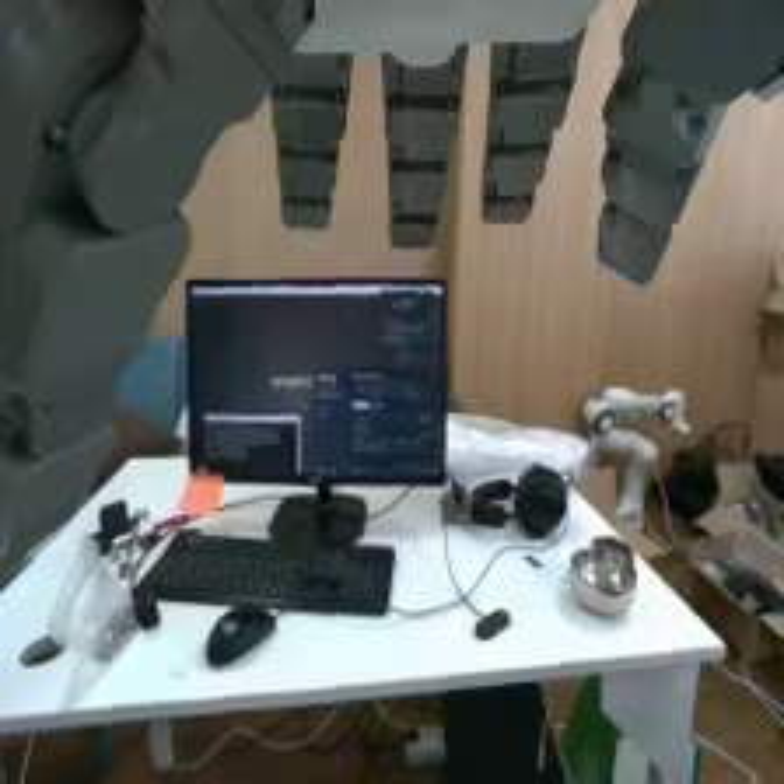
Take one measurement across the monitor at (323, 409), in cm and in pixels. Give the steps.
Real size ≈ 54.0 cm
Edge pixels: (190, 409), (446, 409)
Size in pixels = 446 − 190 = 256 px
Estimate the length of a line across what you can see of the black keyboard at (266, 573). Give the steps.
Real size ≈ 43.5 cm
Edge pixels: (157, 565), (391, 583)
Size in pixels = √((391 − 157)² + (583 − 565)²) = 235 px
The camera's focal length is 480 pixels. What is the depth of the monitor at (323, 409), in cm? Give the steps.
Distance from the camera = focal length × real size / size in pixels = 480 × 54.0 / 256 = 101.2 cm
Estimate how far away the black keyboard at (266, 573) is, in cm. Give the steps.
Distance from the camera = focal length × real size / size in pixels = 480 × 43.5 / 235 = 88.9 cm
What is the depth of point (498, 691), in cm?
101.0
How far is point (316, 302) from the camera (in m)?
1.004
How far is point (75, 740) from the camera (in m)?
1.518
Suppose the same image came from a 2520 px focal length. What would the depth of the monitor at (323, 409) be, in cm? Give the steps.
Distance from the camera = focal length × real size / size in pixels = 2520 × 54.0 / 256 = 531.6 cm
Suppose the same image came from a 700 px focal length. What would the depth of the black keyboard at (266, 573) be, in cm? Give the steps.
Distance from the camera = focal length × real size / size in pixels = 700 × 43.5 / 235 = 129.6 cm
